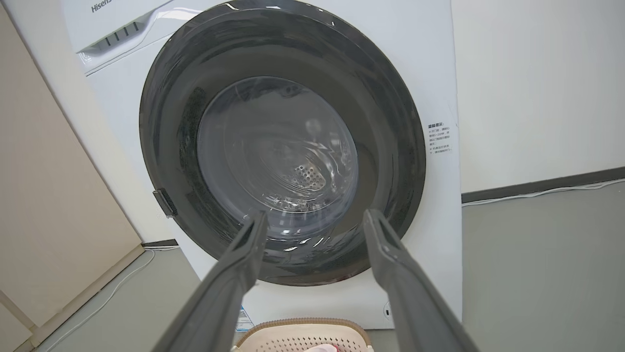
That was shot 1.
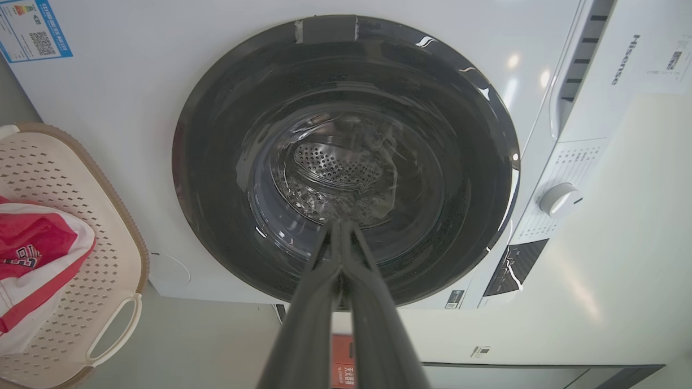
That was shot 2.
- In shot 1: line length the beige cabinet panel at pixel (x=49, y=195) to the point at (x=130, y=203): 346 mm.
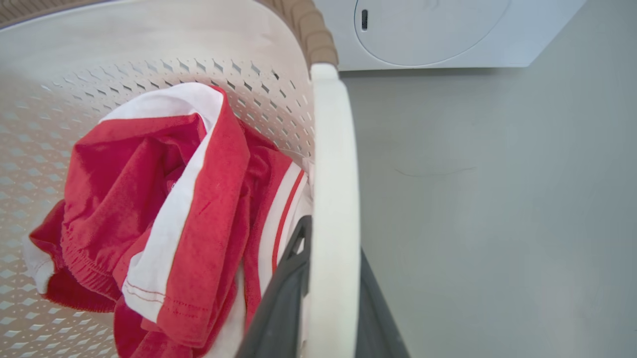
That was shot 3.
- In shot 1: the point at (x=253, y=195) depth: 491 mm.
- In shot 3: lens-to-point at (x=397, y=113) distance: 245 mm.
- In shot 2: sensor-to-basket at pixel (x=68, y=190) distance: 380 mm.
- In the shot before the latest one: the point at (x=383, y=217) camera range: 501 mm.
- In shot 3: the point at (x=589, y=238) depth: 190 mm.
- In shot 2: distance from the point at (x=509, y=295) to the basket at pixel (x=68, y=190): 809 mm.
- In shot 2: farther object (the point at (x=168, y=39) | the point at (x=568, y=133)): The point at (x=568, y=133).
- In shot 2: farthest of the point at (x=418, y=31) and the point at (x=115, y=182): The point at (x=115, y=182).
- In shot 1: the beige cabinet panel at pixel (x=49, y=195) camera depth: 1079 mm.
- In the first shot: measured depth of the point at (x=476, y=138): 872 mm.
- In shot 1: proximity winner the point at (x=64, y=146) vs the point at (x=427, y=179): The point at (x=427, y=179).
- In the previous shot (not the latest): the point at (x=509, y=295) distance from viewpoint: 580 mm.
